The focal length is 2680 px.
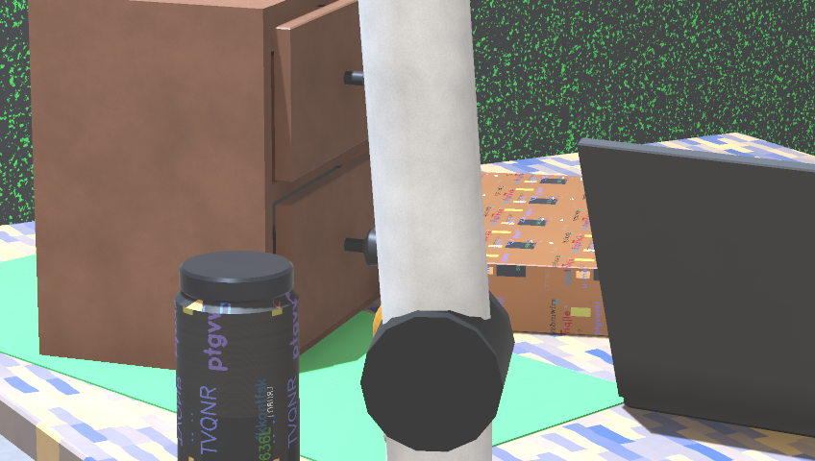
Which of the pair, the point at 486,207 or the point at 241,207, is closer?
the point at 241,207

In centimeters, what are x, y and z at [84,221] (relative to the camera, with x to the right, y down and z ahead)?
(-22.3, -0.6, 184.7)

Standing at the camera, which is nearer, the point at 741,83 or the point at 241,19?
the point at 241,19

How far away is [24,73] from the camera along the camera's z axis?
4752 millimetres

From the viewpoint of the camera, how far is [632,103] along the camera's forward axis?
19.514 feet

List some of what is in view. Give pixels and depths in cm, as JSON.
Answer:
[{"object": "jar", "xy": [237, 358], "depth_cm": 155.9}]

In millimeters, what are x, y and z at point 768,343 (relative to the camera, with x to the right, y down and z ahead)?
(228, 71, 1689)

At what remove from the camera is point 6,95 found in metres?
4.733

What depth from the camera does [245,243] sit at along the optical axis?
1809mm

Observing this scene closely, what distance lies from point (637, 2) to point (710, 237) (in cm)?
427.9

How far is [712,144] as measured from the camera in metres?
2.563

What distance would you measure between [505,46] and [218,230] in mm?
3842

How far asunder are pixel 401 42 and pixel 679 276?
340mm

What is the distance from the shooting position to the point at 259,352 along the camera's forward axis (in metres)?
1.561

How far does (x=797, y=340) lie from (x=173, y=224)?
17.16 inches

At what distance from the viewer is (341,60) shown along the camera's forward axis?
1.877 metres

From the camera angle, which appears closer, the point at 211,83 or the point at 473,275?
the point at 473,275

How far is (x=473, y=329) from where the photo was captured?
145.2 centimetres
